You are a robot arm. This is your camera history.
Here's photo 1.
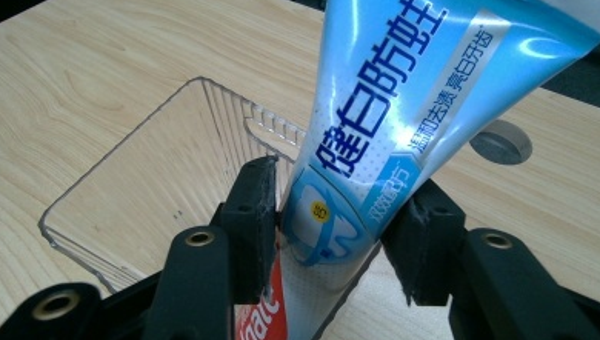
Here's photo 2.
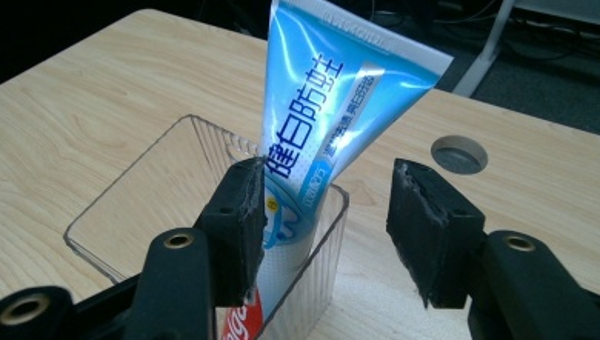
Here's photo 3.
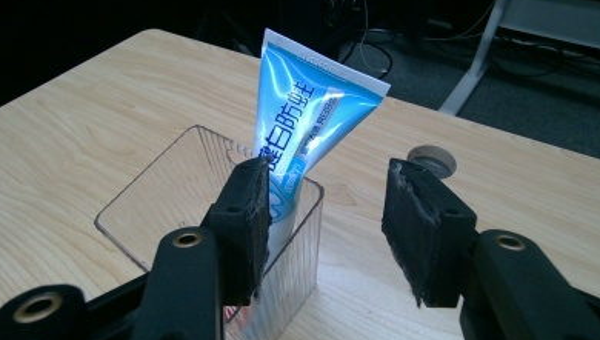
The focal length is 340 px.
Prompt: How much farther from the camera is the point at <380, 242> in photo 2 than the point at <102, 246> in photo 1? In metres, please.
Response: 0.106m

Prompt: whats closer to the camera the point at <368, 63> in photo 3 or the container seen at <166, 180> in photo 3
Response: The container seen at <166, 180> in photo 3

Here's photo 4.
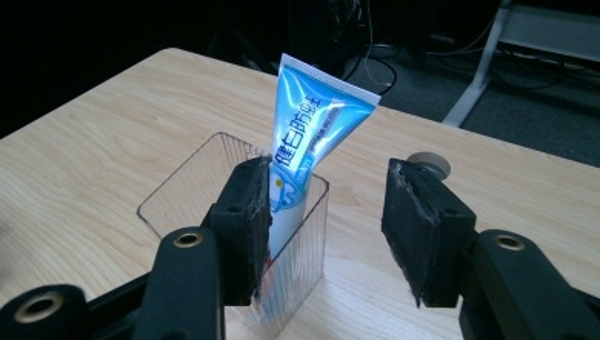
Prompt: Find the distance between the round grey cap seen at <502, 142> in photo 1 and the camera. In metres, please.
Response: Around 0.279m

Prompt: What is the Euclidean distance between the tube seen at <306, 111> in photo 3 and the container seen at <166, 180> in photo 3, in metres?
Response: Around 0.128m

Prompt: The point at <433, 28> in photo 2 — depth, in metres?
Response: Around 1.672m

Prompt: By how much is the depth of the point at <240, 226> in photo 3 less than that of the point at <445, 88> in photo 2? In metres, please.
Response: 1.293m

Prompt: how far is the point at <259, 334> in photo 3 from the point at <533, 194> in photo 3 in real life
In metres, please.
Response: Around 0.281m

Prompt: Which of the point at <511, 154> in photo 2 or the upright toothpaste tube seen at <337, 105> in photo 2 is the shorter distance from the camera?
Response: The upright toothpaste tube seen at <337, 105> in photo 2

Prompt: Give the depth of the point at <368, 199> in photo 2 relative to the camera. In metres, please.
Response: Around 0.285m

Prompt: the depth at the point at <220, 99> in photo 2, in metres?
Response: Around 0.390m

